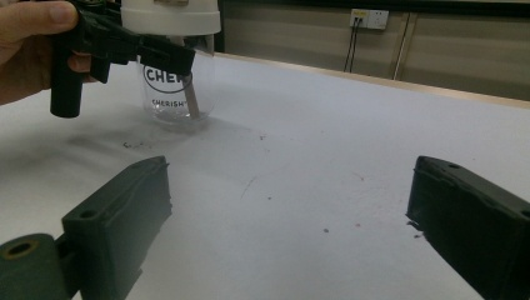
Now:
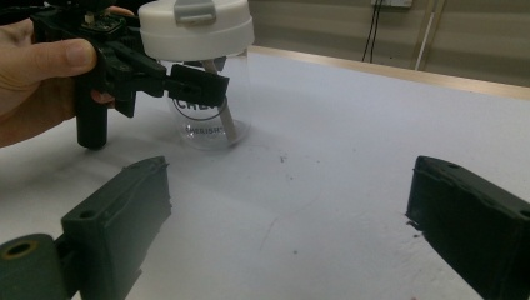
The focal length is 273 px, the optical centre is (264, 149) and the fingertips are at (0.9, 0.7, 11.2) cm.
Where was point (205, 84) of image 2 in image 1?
[174, 53]
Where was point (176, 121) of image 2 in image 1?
[145, 97]
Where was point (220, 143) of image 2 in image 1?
[184, 118]
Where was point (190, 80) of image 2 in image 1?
[161, 49]
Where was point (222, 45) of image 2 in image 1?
[192, 25]
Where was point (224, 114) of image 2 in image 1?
[188, 90]
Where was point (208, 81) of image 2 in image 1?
[176, 51]
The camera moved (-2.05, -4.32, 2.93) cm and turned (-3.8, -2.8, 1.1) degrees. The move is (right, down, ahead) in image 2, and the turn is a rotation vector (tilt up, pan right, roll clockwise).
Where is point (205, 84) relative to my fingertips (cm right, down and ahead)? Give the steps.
Match in image 1: (174, 53)
Lens distortion: small
Corrected for the turn = (174, 53) rotated by (3.8, 2.8, -1.1) degrees = (184, 35)
Disparity in y = 35 - 84 = -49 px
Pixels from centre = 35 - 149 = -114 px
Depth = (focal length × move down - pixels from centre × move ahead) / disparity = (273 × (-4.32) - (-114) × 2.93) / (-49) = (-1179.36 - (-334.02)) / (-49) = -845.34 / (-49) = 17.3 cm
Right of the camera = (x - centre x) × depth / focal length = (205 - 264) × 17.3 / 273 = -3.7 cm
Down from the camera = (y - centre y) × depth / focal length = (84 - 149) × 17.3 / 273 = -4.1 cm
From the fingertips = (right, down, depth) - fingertips = (-3.7, -4.1, 17.3) - (0.9, 0.7, 11.2) = (-4.6, -4.8, 6.1) cm
Between the fingers? no
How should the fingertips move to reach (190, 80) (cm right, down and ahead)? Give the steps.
Match in image 1: (161, 49)
Lens distortion: small
Corrected for the turn = (161, 49) rotated by (3.8, 2.8, -1.1) degrees = (171, 32)
Disparity in y = 32 - 80 = -48 px
Pixels from centre = 32 - 149 = -117 px
Depth = (focal length × move down - pixels from centre × move ahead) / disparity = (273 × (-4.32) - (-117) × 2.93) / (-48) = (-1179.36 - (-342.81)) / (-48) = -836.55 / (-48) = 17.4 cm
Right of the camera = (x - centre x) × depth / focal length = (190 - 264) × 17.4 / 273 = -4.7 cm
Down from the camera = (y - centre y) × depth / focal length = (80 - 149) × 17.4 / 273 = -4.4 cm
From the fingertips = (right, down, depth) - fingertips = (-4.7, -4.4, 17.4) - (0.9, 0.7, 11.2) = (-5.6, -5.1, 6.2) cm
Between the fingers? no
